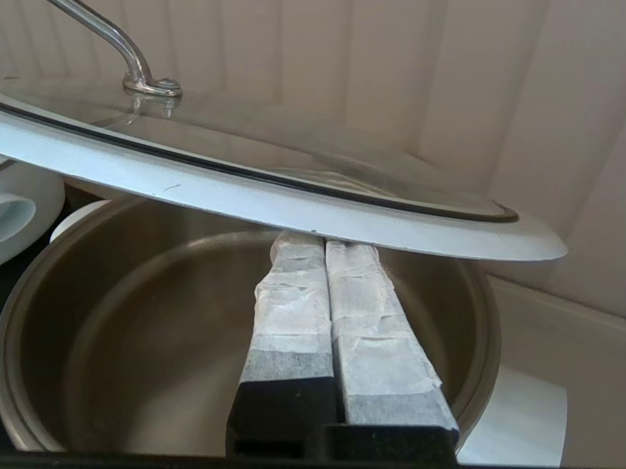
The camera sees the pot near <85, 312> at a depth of 12.8 inches.
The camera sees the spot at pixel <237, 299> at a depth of 15.6 inches.
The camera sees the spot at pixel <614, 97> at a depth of 12.9 inches.
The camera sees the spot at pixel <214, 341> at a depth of 14.6 inches.
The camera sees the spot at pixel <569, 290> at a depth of 16.3 inches.
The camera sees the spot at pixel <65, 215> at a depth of 21.0 inches.
